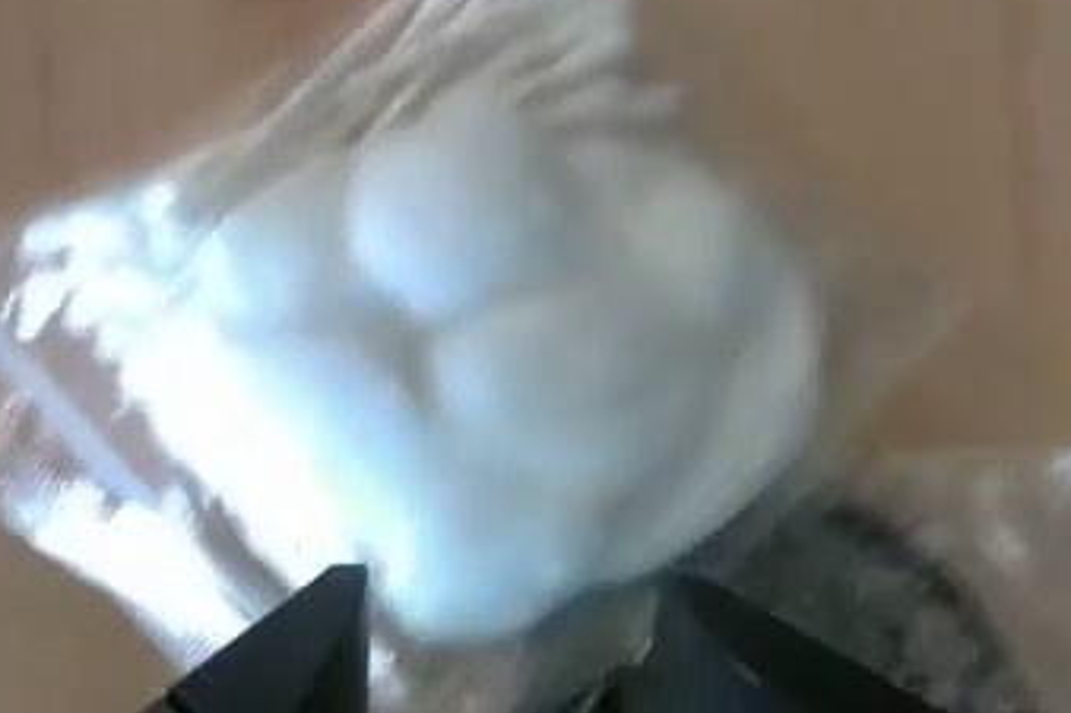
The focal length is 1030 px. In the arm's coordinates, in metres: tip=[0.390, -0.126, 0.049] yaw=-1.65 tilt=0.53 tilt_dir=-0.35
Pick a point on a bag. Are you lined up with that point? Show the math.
Bag: at (448, 464)
Going straight down, the gripper lands at: (478, 632)
Gap right in the image ≈ -0.005 m
Gap up in the image ≈ 0.021 m
Image right, in the arm's axes = (cos(yaw), sin(yaw)) = (cos(-1.65), sin(-1.65)) = (-0.079, -0.997)
Image up, in the arm's axes = (-sin(yaw), cos(yaw)) = (0.997, -0.079)
Move = gap right · image right + gap up · image up = -0.005 · (-0.079, -0.997) + 0.021 · (0.997, -0.079) = (0.021, 0.003) m
Target = tip + move = (0.390, -0.126) + (0.021, 0.003) = (0.411, -0.123) m
Length of the move = √(0.021² + 0.003²) = 0.021 m
Lined up (within 0.02 m)? 0.021 ≥ 0.02, so no
